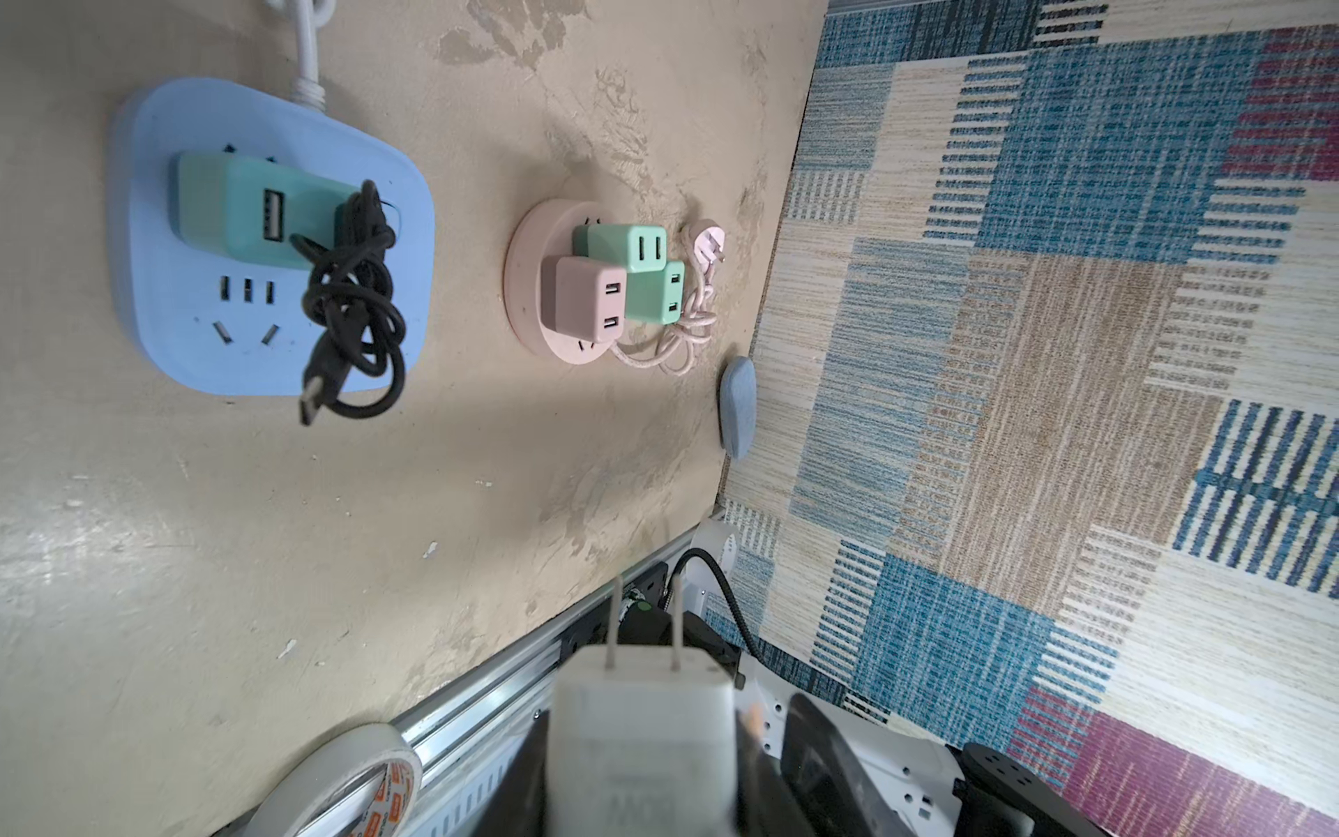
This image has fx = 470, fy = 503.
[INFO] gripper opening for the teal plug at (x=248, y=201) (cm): 3
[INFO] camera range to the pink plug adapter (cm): 28
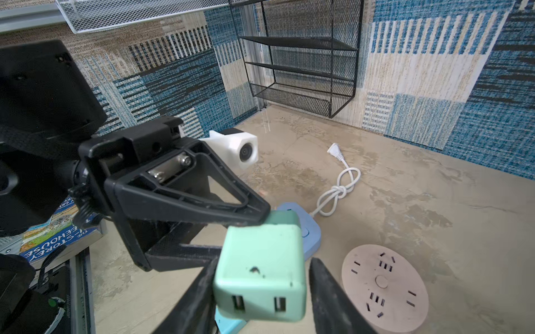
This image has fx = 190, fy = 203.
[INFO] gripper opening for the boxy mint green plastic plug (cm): 4
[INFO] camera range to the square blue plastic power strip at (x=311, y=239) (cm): 31
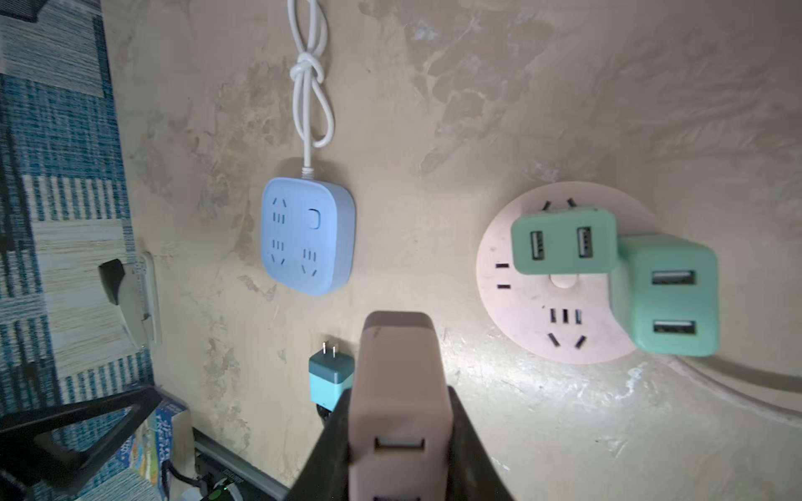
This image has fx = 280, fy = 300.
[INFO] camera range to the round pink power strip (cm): 17
